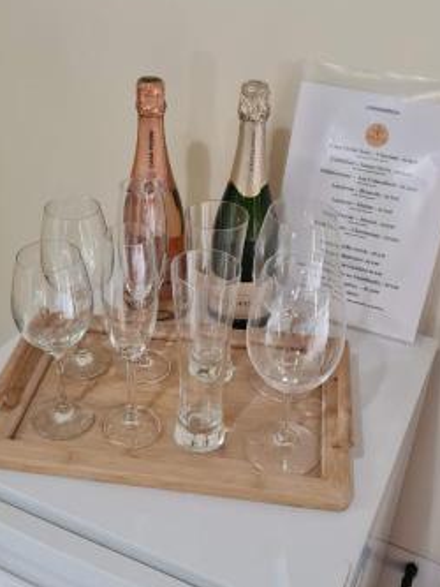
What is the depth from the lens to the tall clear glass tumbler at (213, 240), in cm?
93.3
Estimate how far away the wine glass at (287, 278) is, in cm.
92.2
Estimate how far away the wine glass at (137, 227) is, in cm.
94.1
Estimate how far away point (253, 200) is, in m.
0.909
